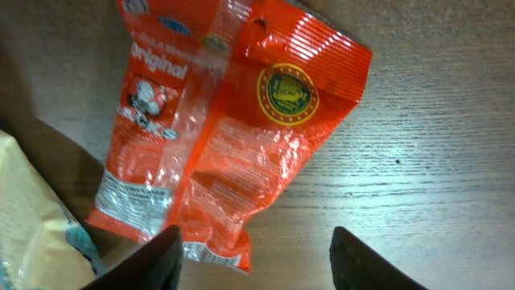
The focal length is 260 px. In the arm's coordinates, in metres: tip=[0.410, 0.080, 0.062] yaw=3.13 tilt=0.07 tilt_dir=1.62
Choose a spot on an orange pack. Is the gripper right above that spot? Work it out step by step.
Orange pack: at (244, 83)
Going straight down, the gripper lands at: (255, 179)
Offset right in the picture: about -0.005 m
Offset up in the picture: about 0.046 m
Picture right, in the arm's axes = (cos(yaw), sin(yaw)) = (cos(3.13), sin(3.13)) = (-1.000, 0.012)
Picture up, in the arm's axes = (-sin(yaw), cos(yaw)) = (-0.012, -1.000)
Move = offset right * picture right + offset up * picture up = -0.005 * (-1.000, 0.012) + 0.046 * (-0.012, -1.000) = (0.004, -0.046) m
New position = tip + move = (0.410, 0.080) + (0.004, -0.046) = (0.414, 0.034) m
Length of the move = sqrt(0.004^2 + (-0.046)^2) = 0.046 m
Lined up (within 0.02 m)? 0.046 >= 0.02, so no
